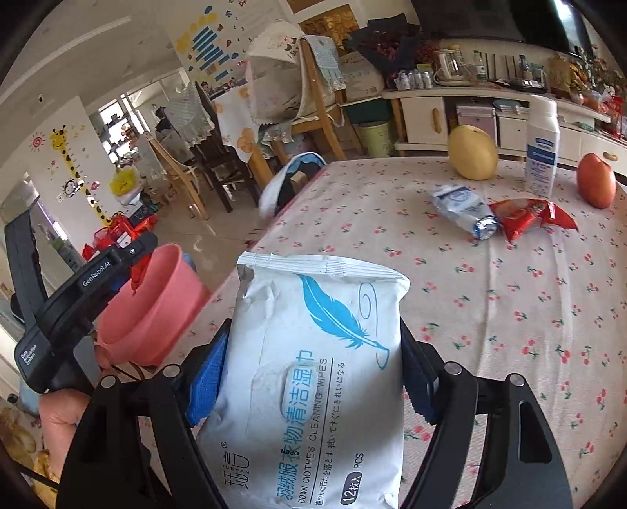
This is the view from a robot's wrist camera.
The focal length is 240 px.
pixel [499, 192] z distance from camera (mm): 248
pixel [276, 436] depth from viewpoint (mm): 68
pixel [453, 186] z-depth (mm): 258
